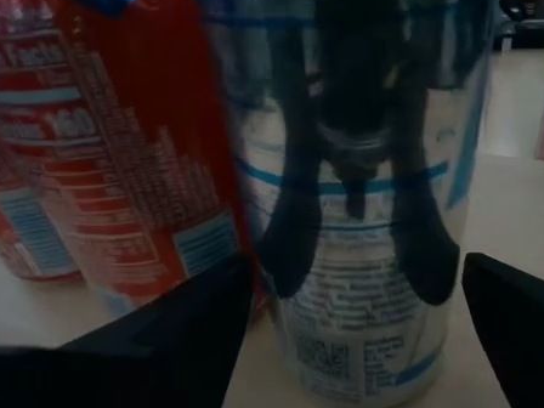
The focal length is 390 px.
What move in the plane normal to the approach direction makes the tool tip face the red Zero can @ (83, 58) head-on? Reply in plain English. 2.3 in left and 2.2 in up.
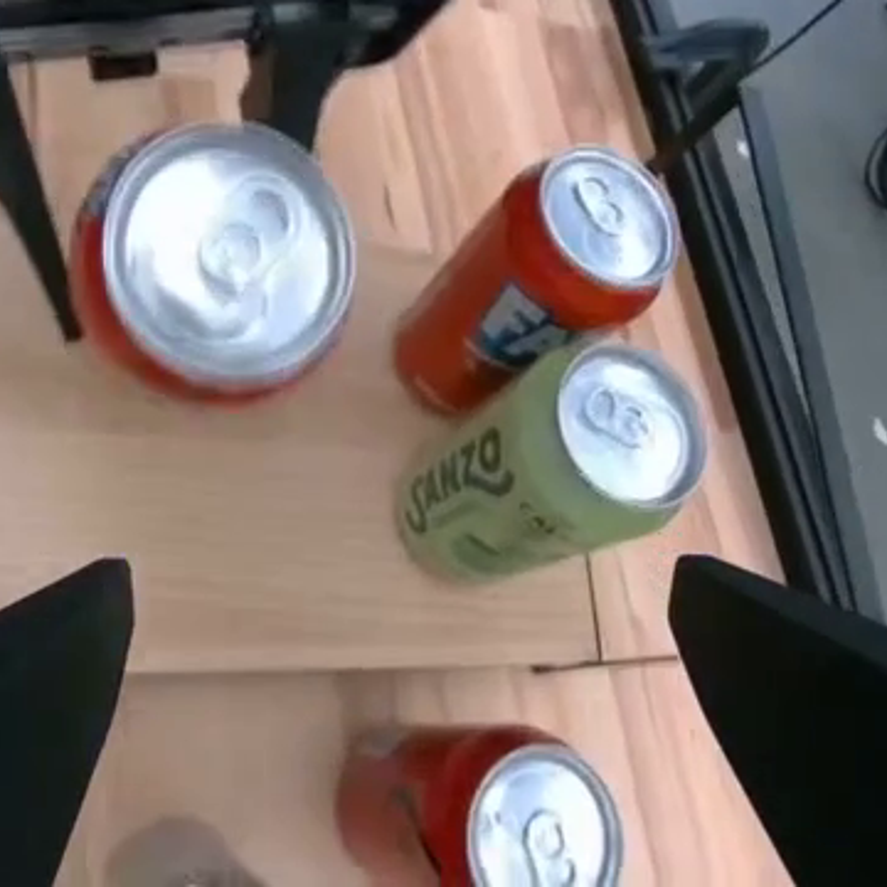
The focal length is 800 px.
What move in the plane normal to the approach direction makes the tool tip face the slim can @ (213, 235) head-on? Reply in plain English. 1.5 in left and 1.5 in up.
